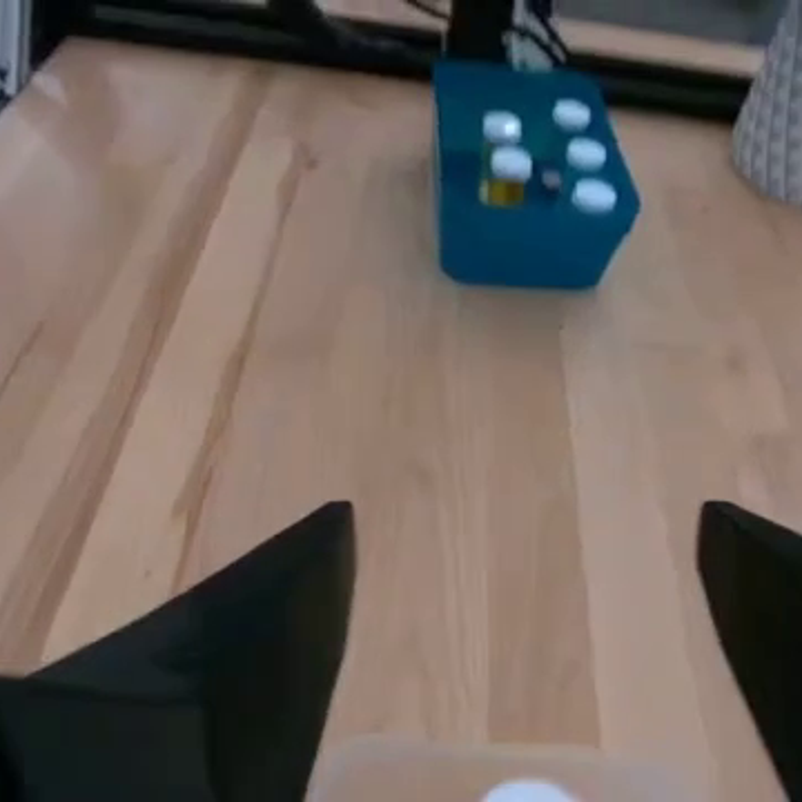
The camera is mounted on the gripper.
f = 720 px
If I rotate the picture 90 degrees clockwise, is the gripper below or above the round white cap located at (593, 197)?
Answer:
Above
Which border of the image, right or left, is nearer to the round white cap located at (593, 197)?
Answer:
Right
